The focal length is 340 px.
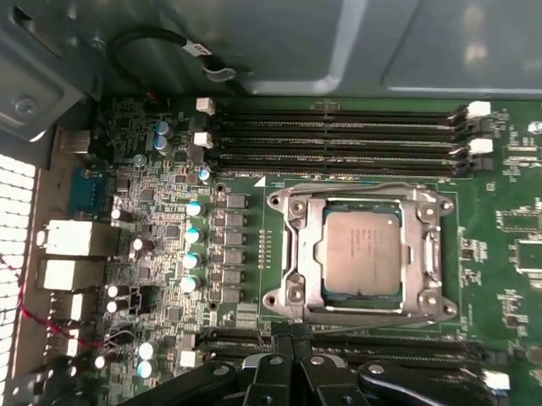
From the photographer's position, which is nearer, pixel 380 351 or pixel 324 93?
pixel 380 351

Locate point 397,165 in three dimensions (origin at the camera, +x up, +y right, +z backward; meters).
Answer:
(0.023, 0.071, -0.187)

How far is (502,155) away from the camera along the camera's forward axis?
18.7 centimetres

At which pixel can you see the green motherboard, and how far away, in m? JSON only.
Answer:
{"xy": [255, 216], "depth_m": 0.190}

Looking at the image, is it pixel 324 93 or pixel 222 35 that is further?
pixel 324 93

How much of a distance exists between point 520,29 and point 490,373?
0.153m

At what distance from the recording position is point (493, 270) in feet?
0.585

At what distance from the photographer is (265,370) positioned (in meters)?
0.105

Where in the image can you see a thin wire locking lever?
(381, 321)

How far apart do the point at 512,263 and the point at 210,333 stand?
0.546 feet

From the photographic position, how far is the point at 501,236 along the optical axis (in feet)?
0.593

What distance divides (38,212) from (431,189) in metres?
0.205

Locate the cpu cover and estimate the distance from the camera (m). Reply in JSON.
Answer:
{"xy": [364, 202], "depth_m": 0.186}

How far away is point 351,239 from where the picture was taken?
0.581ft

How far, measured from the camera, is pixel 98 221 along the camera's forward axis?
195 millimetres

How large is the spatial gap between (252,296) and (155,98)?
4.93 inches

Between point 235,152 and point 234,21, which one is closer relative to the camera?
point 234,21

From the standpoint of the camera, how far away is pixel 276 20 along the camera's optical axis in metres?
0.144

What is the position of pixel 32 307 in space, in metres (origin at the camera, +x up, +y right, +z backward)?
(-0.049, -0.117, -0.162)

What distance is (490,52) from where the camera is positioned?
15.4cm
